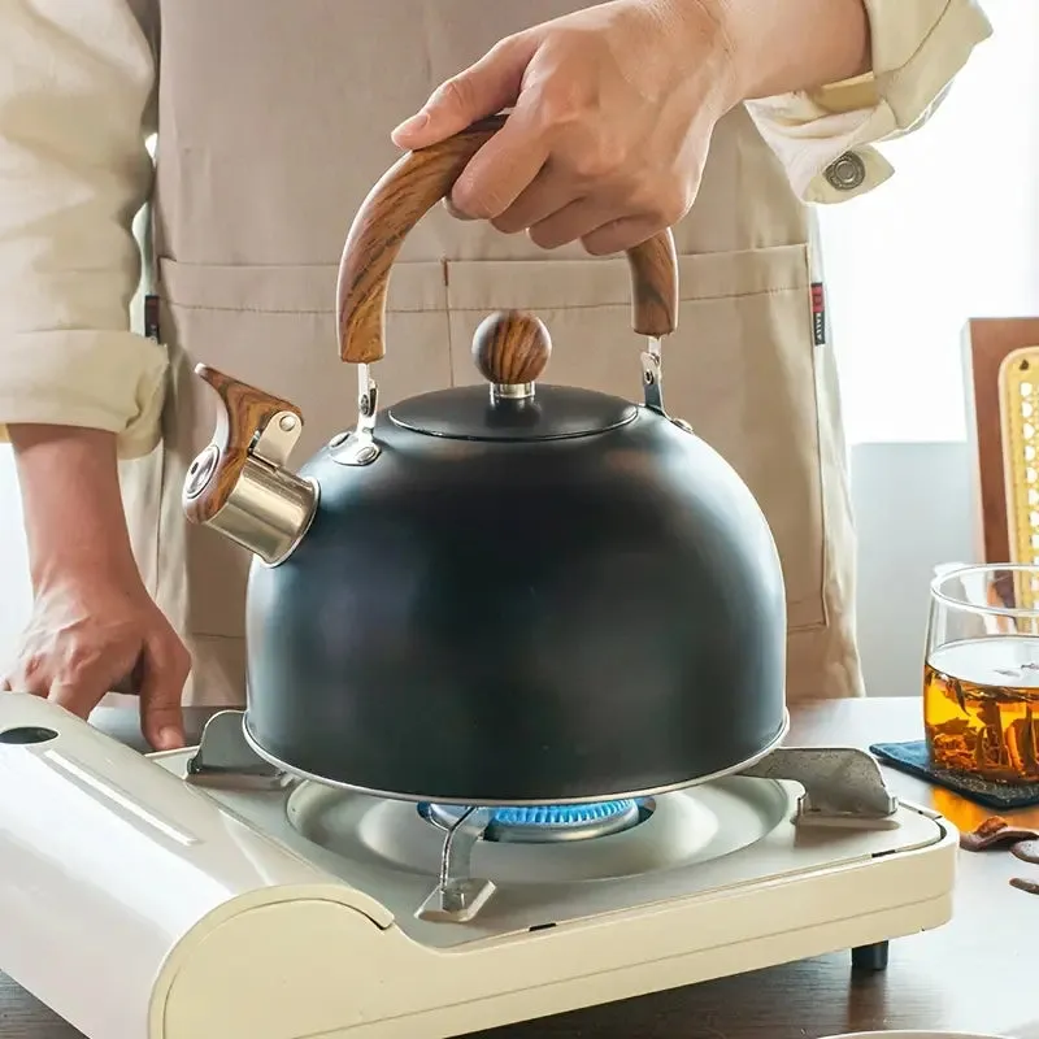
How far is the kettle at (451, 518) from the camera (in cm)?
114.5
